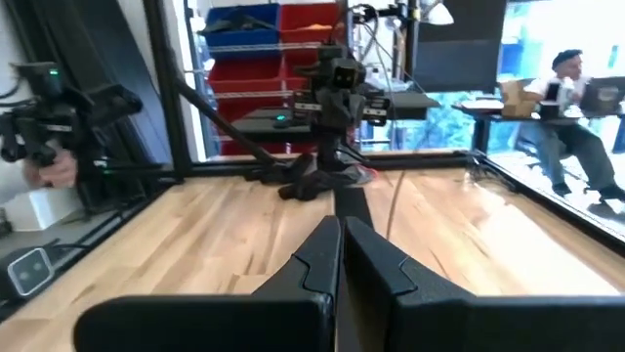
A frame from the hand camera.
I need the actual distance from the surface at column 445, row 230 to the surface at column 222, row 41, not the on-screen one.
Roughly 1.779 meters in a straight line.

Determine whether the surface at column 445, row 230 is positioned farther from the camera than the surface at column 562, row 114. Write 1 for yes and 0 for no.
0

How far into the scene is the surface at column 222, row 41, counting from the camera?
Maybe 1.844 meters.

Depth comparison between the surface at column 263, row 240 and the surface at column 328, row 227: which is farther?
My answer is the surface at column 263, row 240.

